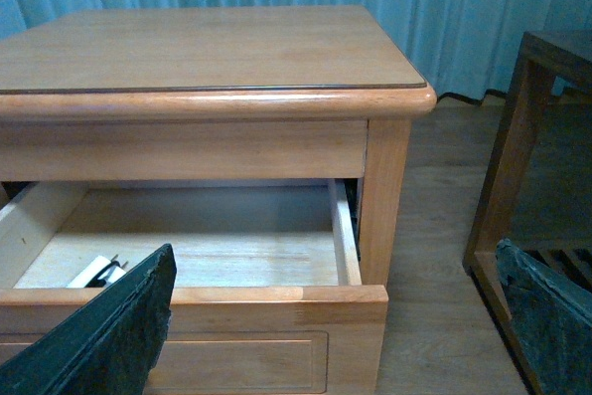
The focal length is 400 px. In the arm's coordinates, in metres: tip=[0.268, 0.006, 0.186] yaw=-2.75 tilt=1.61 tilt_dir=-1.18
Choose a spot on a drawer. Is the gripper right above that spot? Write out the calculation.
Drawer: pixel (275, 317)
Where the gripper would land: (327, 336)
Offset right in the picture ~ -0.026 m
Offset up in the picture ~ 0.105 m
Picture right, in the arm's axes = (cos(yaw), sin(yaw)) = (cos(-2.75), sin(-2.75)) = (-0.924, -0.382)
Picture up, in the arm's axes = (-sin(yaw), cos(yaw)) = (0.382, -0.924)
Move = offset right * picture right + offset up * picture up = -0.026 * (-0.924, -0.382) + 0.105 * (0.382, -0.924) = (0.064, -0.087) m
New position = tip + move = (0.268, 0.006) + (0.064, -0.087) = (0.332, -0.081) m
Length of the move = sqrt(0.064**2 + (-0.087)**2) = 0.108 m
Lined up (within 0.02 m)? 0.108 >= 0.02, so no
